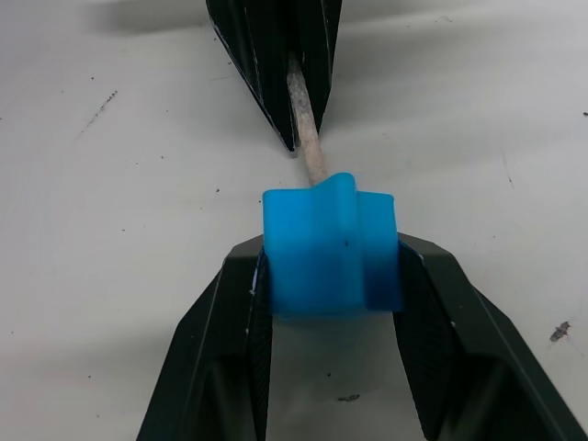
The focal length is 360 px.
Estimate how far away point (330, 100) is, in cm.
12.1
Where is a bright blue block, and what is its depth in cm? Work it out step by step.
Position in the image: (326, 262)
Edge pixels: (325, 179), (336, 315)
Apparent size = sqrt((336 - 325)^2 + (315 - 179)^2) = 136 px
True size ≈ 2.9 cm
Distance = focal length * true size / apparent size = 360 * 2.9 / 136 = 7.7 cm
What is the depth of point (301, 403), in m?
0.09
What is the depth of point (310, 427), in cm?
8.6
